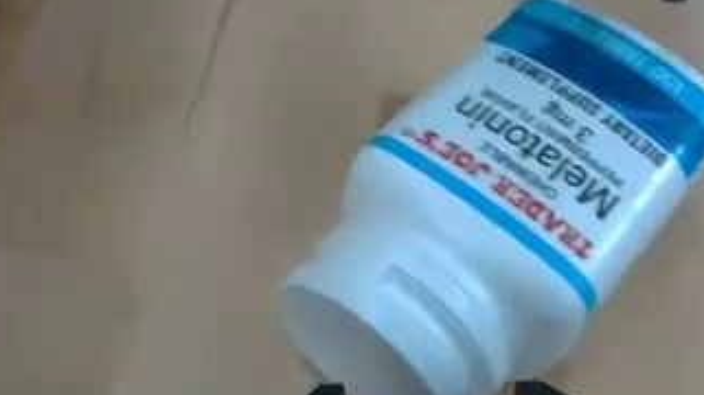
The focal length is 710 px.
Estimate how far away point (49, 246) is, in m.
0.15
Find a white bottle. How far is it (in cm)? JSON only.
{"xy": [525, 174], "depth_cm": 11.7}
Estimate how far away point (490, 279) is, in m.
0.11
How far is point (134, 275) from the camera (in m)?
0.15
